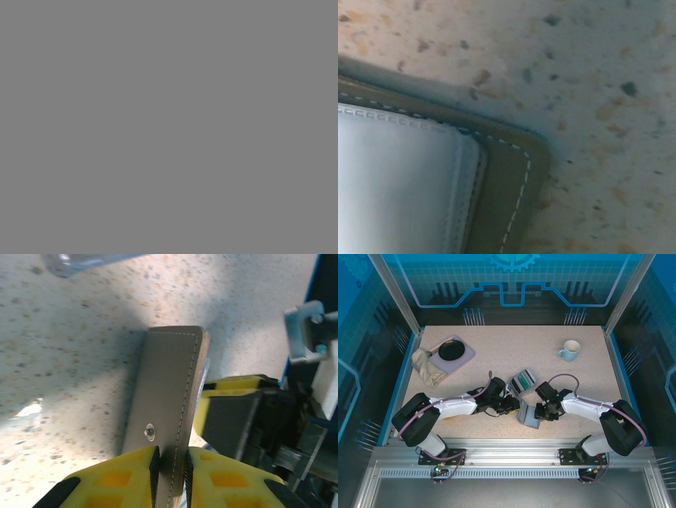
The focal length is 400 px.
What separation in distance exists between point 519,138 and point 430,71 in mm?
21

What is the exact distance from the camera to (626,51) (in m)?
0.07

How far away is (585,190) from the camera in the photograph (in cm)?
8.0

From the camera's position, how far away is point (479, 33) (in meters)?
0.07

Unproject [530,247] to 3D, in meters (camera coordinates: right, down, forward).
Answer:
(0.005, 0.026, 0.086)

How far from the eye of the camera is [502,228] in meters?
0.08

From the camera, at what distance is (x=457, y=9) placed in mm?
72

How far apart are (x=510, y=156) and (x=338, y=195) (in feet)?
0.13

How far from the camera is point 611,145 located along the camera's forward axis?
0.08 meters

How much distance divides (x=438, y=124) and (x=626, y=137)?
0.115ft

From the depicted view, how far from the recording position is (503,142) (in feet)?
0.25

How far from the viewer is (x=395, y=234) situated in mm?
84

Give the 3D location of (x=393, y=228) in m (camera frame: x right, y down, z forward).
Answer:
(-0.025, 0.022, 0.083)

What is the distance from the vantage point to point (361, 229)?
8.4cm

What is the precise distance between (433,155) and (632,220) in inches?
1.63

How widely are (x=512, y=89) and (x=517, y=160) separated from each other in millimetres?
14

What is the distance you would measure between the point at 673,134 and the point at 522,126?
0.087 ft

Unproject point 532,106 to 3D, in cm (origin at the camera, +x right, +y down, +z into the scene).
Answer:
(0.5, -0.4, 7.6)
